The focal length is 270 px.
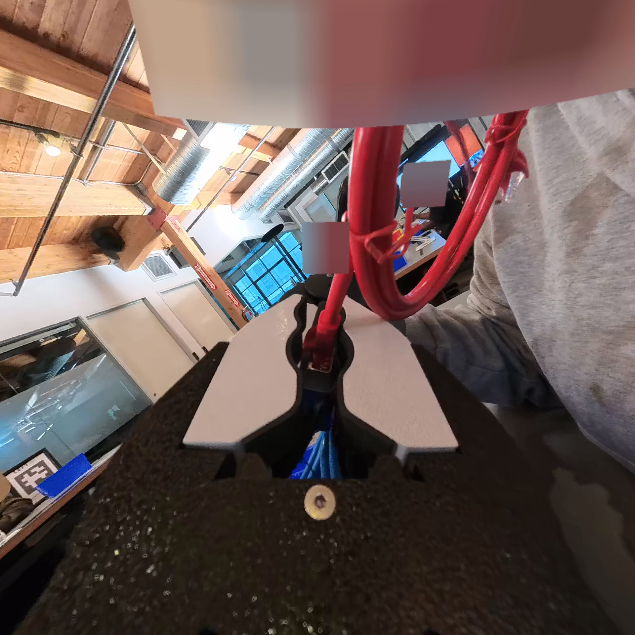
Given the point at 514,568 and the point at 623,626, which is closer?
the point at 514,568

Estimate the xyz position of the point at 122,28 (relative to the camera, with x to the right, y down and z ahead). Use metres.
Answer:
(-1.519, -2.249, 2.076)

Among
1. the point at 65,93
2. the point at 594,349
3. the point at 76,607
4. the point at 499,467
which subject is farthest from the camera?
the point at 65,93

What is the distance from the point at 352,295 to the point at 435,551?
0.180m

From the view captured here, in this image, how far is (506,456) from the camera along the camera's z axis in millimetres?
61

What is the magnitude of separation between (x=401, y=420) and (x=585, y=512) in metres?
0.270

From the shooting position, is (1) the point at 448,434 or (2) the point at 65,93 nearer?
(1) the point at 448,434

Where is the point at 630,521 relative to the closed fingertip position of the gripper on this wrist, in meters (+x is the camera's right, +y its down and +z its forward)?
(0.226, 0.157, 0.049)

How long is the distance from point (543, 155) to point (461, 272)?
11.124 ft

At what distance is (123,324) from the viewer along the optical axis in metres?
3.988

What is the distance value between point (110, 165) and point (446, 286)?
13.299ft

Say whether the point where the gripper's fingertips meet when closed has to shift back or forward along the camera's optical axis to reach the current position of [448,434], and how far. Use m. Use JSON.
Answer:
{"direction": "back", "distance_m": 0.078}

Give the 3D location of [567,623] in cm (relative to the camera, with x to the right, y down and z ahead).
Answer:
(3.5, 4.3, 3.8)

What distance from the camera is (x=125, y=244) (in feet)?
13.489

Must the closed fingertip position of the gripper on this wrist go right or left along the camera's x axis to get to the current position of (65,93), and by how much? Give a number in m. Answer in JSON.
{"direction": "left", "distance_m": 1.775}

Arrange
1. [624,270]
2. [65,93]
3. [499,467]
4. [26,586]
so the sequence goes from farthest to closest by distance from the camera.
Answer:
1. [65,93]
2. [26,586]
3. [624,270]
4. [499,467]

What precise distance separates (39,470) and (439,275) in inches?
112.25

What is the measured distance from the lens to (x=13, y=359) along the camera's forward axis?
2.938 metres

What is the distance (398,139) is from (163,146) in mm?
4364

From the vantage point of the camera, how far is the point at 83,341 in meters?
3.511

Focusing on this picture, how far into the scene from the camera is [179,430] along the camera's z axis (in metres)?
0.066

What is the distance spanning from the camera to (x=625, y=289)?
0.157 meters

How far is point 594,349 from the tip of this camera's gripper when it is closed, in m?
0.192

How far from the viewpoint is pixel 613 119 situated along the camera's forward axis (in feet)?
0.492

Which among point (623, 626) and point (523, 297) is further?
point (523, 297)

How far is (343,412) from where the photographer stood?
0.233 feet

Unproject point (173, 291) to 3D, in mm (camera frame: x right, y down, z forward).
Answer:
(-2685, -489, 4955)
